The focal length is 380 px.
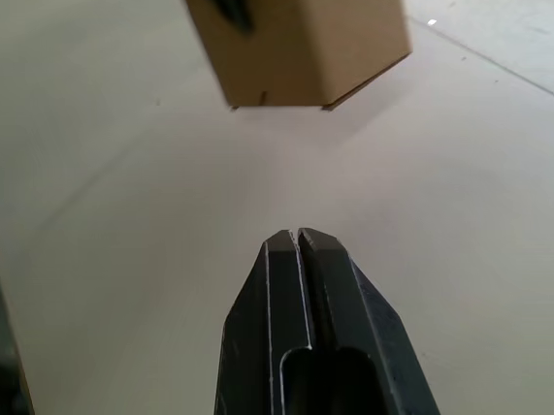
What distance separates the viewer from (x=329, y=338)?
0.199 ft

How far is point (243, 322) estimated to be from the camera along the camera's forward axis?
6.6 centimetres

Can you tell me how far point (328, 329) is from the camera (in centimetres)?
6.2

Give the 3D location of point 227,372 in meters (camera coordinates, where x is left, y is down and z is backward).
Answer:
(0.008, 0.026, -0.060)

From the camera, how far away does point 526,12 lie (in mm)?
321

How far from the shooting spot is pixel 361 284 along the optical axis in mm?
71

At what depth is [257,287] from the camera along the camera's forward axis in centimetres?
7.1

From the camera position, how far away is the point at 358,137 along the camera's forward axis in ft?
0.88

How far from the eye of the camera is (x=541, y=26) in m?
0.30

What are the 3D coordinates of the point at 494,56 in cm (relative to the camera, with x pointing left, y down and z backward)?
(-17.0, -11.8, -29.5)

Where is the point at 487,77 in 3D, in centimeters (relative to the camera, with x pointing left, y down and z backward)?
(-15.8, -9.8, -28.3)

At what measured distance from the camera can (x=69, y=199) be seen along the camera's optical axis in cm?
29.7
